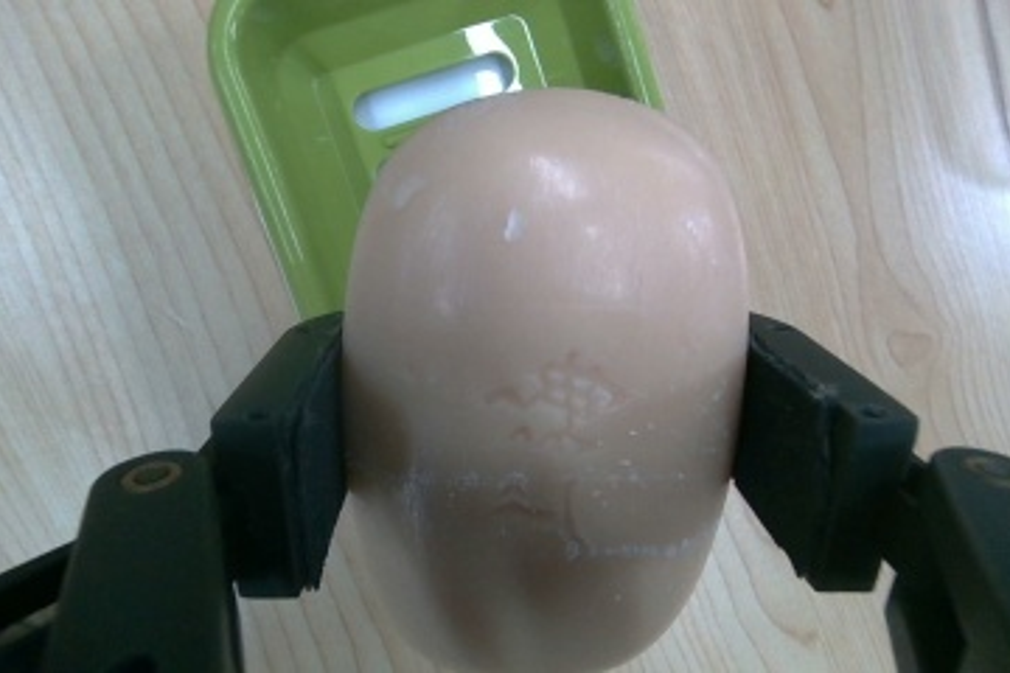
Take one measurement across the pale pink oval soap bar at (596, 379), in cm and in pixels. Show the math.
True size ~ 5.6 cm
Edges: (343, 379), (742, 379)
Apparent size = 742 - 343 = 399 px
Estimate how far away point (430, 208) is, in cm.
7.5
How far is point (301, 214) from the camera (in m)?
0.134
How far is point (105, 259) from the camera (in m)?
0.162
